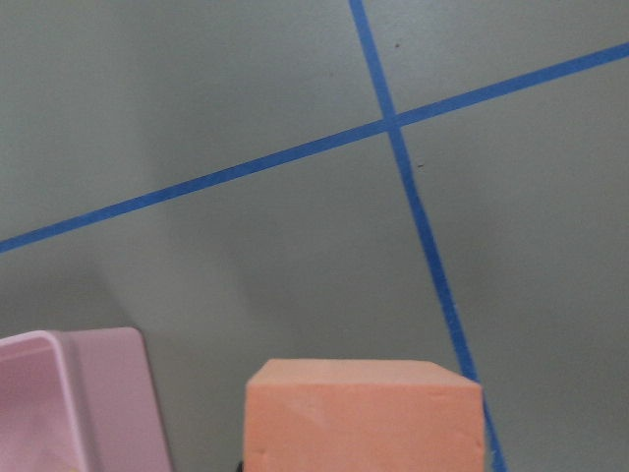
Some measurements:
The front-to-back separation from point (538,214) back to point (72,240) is 6.6cm.
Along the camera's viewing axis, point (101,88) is 39.7cm out.
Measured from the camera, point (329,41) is 36.2cm away.
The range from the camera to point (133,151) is 38.8cm.
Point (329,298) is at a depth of 35.1cm.
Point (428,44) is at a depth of 34.8cm.
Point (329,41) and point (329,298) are 20.4cm apart.
